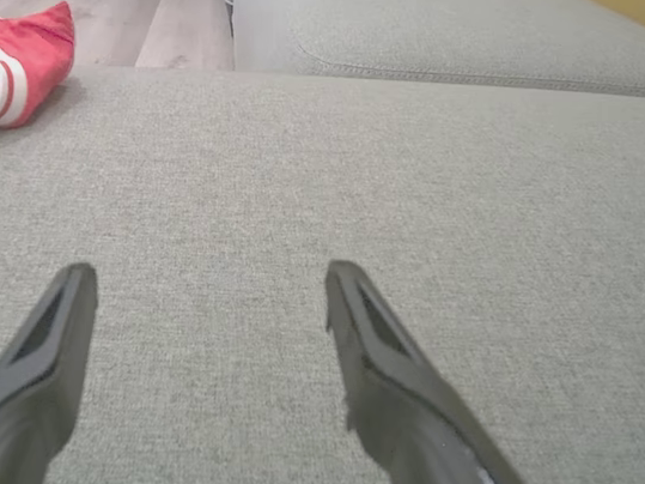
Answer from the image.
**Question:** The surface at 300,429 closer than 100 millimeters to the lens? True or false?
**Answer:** False

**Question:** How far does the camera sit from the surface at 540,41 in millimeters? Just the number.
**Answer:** 725

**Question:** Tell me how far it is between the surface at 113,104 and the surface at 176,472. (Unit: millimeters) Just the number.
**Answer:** 254

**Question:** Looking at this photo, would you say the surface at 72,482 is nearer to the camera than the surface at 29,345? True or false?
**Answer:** False

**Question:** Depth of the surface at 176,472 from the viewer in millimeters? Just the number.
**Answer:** 164

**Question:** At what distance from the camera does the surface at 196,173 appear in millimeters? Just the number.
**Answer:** 286

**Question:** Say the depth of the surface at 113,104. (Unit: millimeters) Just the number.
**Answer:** 347

